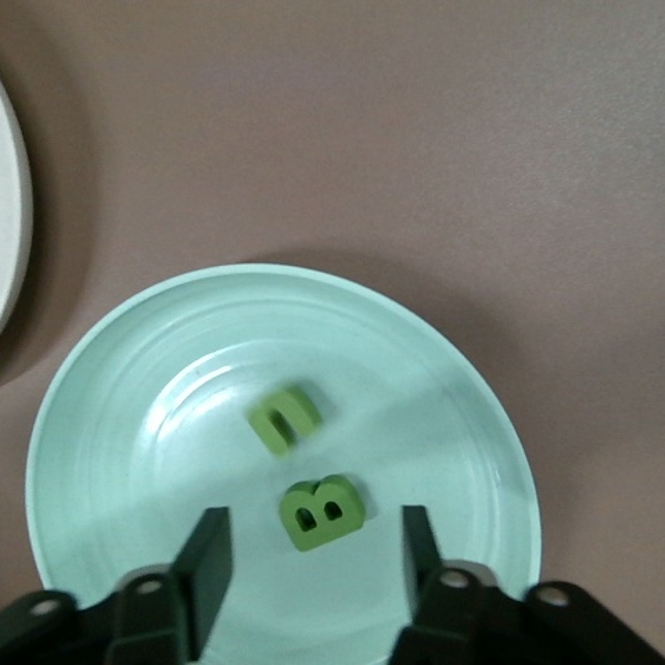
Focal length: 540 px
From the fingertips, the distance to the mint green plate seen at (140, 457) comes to 10 cm.
